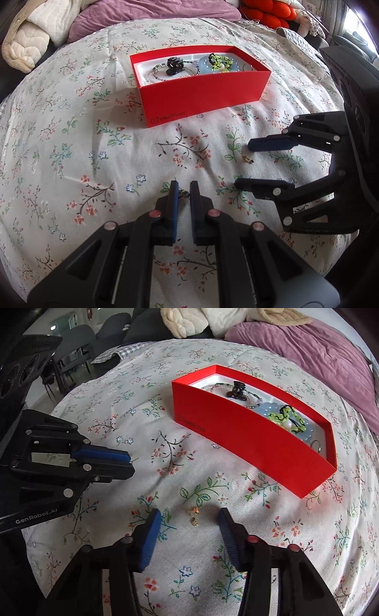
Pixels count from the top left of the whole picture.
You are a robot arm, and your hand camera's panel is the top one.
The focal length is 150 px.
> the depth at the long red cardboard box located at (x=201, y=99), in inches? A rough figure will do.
6
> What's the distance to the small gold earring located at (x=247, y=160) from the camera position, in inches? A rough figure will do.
6
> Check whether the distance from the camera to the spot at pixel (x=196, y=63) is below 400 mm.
yes
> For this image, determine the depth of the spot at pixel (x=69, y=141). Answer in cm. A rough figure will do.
14
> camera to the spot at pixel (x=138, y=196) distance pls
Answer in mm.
122
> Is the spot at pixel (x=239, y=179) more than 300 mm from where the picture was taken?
no
